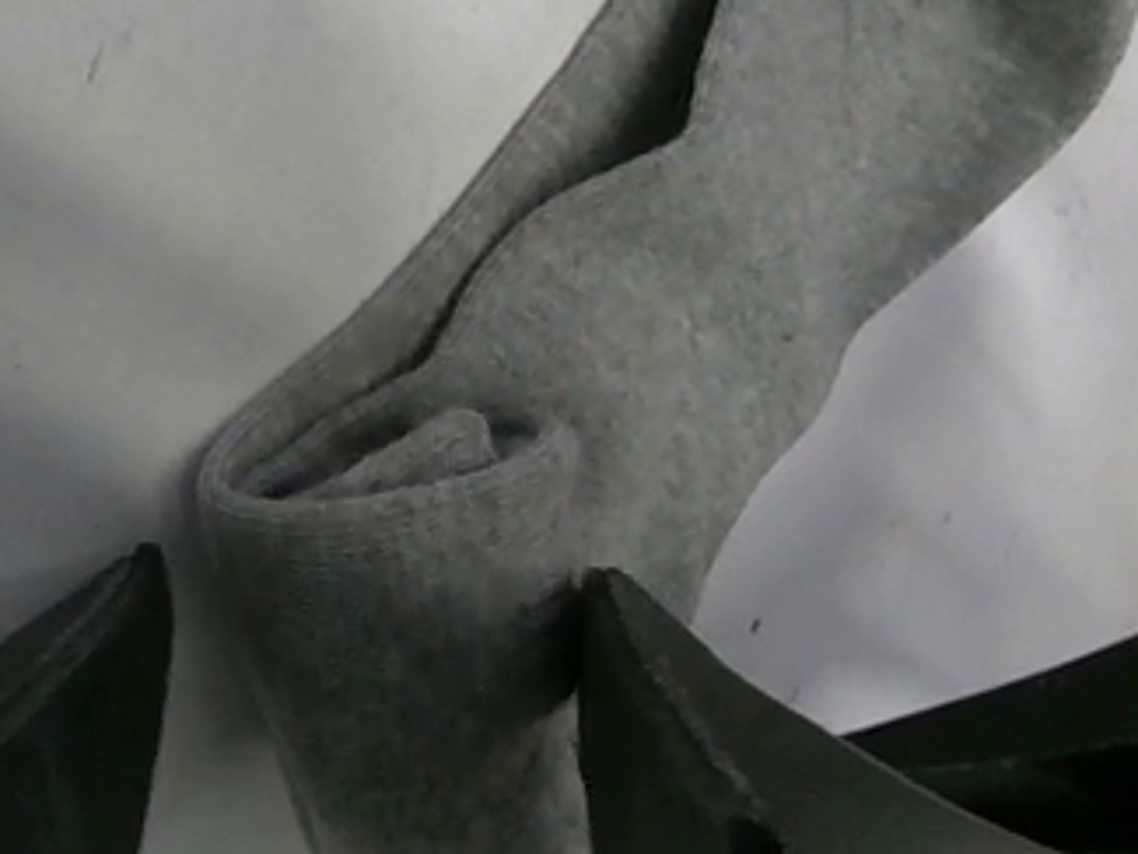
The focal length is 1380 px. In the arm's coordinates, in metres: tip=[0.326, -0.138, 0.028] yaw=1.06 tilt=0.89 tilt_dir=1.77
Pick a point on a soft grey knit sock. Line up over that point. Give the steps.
Soft grey knit sock: at (873, 26)
Going straight down, the gripper lands at: (367, 591)
Offset right in the image ≈ 0.096 m
Offset up in the image ≈ 0.055 m
Image right, in the arm's axes = (cos(yaw), sin(yaw)) = (cos(1.06), sin(1.06)) = (0.489, 0.872)
Image up, in the arm's axes = (-sin(yaw), cos(yaw)) = (-0.872, 0.489)
Move = offset right * image right + offset up * image up = 0.096 * (0.489, 0.872) + 0.055 * (-0.872, 0.489) = (-0.001, 0.111) m
Goal = tip + move = (0.326, -0.138) + (-0.001, 0.111) = (0.325, -0.027) m
Length of the move = sqrt((-0.001)^2 + 0.111^2) = 0.111 m
Lined up to begin with (within 0.02 m)? 0.111 >= 0.02, so no
